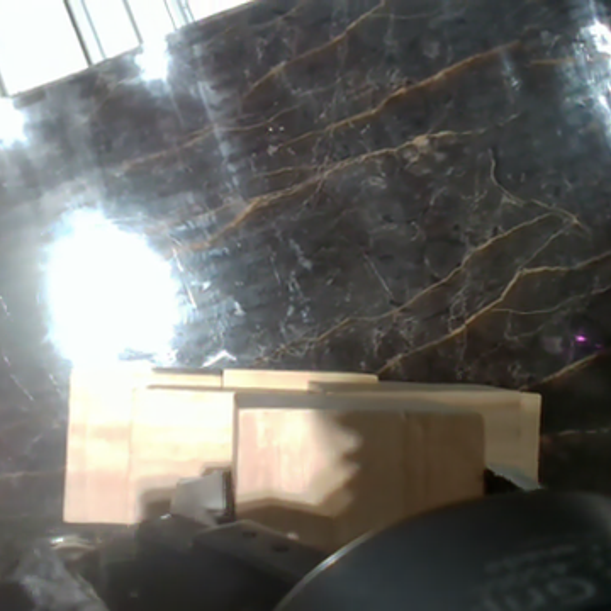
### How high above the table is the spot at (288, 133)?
Its height is 0.00 m.

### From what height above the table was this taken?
The camera is at 0.36 m.

